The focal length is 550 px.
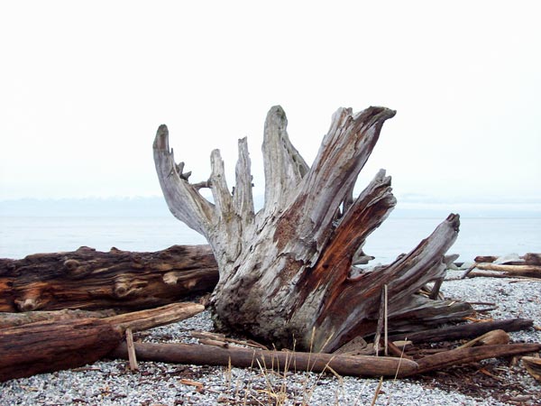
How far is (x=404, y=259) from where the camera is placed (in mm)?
6445

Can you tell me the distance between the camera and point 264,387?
432cm

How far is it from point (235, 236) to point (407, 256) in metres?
2.16

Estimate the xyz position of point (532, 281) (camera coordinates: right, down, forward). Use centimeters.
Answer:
(460, 139, 967)

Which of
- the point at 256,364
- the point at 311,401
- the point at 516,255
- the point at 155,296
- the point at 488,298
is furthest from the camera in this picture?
the point at 516,255

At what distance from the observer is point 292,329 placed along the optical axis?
5797 mm

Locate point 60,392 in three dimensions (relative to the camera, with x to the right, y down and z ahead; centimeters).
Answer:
(-159, 143, 417)

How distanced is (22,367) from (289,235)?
293 centimetres

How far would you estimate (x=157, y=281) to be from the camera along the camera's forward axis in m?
7.11

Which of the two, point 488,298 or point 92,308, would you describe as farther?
point 488,298

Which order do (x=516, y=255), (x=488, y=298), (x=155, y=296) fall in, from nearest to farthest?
(x=155, y=296)
(x=488, y=298)
(x=516, y=255)

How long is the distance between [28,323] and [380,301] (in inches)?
146

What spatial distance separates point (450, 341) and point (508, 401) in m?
1.91

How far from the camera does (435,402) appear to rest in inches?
171

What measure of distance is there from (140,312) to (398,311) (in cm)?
305

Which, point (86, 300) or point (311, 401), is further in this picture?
point (86, 300)

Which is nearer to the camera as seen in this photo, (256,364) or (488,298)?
(256,364)

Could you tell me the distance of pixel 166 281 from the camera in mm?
7195

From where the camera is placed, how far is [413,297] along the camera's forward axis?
6.65m

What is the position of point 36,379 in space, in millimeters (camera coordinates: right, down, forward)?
(-1850, 1394, 4355)

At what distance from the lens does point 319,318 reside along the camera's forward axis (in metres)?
6.00

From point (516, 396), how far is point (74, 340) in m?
3.91

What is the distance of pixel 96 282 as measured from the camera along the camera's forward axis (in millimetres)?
6602
